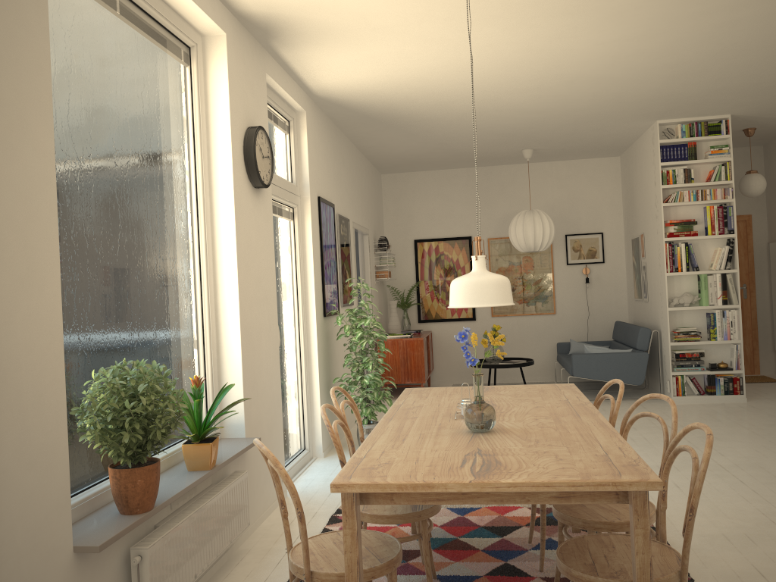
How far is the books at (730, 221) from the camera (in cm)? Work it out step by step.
Edges: (729, 205), (731, 233)
True size ~ 29.5 cm
Size in pixels = sqrt((731 - 729)**2 + (233 - 205)**2) = 28 px
Focal length ~ 670 px
Distance = focal length * true size / size in pixels = 670 * 29.5 / 28 = 705.9 cm
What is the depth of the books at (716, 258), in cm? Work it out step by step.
Edges: (719, 247), (715, 270)
True size ~ 23.7 cm
Size in pixels = sqrt((719 - 715)**2 + (270 - 247)**2) = 23 px
Distance = focal length * true size / size in pixels = 670 * 23.7 / 23 = 690.4 cm
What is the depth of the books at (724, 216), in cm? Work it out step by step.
Edges: (723, 204), (724, 233)
True size ~ 30.3 cm
Size in pixels = sqrt((724 - 723)**2 + (233 - 204)**2) = 29 px
Distance = focal length * true size / size in pixels = 670 * 30.3 / 29 = 700.0 cm
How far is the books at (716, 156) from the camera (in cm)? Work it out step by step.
Edges: (704, 155), (729, 155)
True size ~ 25.8 cm
Size in pixels = 729 - 704 = 25 px
Distance = focal length * true size / size in pixels = 670 * 25.8 / 25 = 691.4 cm
